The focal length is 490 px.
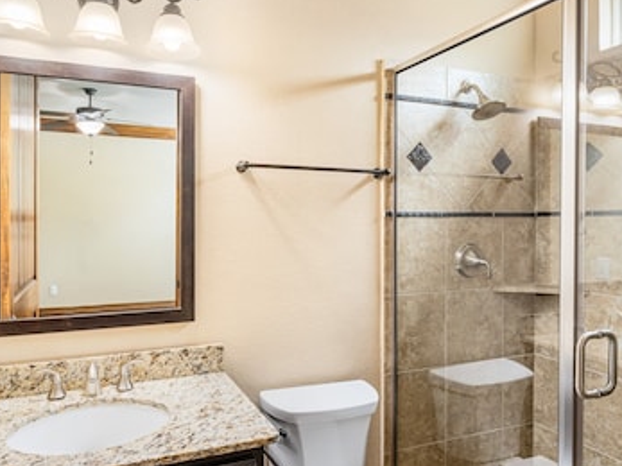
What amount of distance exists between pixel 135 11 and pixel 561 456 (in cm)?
197

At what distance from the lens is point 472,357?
6.43 feet

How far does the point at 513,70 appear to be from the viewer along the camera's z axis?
1.78m

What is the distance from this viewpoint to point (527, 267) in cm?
177

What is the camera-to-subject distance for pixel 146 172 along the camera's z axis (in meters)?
1.64

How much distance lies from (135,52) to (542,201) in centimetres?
147

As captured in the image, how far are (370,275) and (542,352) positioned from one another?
0.68 m

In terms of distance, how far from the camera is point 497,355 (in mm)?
1895

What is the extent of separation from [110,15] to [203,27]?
13.7 inches

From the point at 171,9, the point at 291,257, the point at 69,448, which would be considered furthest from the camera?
the point at 291,257

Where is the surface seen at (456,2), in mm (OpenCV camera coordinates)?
(644, -1044, 2283)

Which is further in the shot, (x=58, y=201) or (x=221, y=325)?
(x=221, y=325)

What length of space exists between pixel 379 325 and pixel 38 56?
1.62m

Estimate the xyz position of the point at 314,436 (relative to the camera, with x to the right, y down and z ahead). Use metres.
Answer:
(0.00, 0.69, 1.68)

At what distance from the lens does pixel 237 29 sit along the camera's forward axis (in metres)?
1.80

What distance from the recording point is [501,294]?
187 centimetres

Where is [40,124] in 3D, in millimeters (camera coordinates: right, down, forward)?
(-870, -348, 1491)

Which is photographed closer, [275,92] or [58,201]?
[58,201]

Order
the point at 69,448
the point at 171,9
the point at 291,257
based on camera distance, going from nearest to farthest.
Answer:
1. the point at 69,448
2. the point at 171,9
3. the point at 291,257

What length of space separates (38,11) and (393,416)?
200cm

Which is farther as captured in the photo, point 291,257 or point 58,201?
point 291,257

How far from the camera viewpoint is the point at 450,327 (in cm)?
200

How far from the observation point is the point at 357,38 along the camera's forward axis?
2.05m
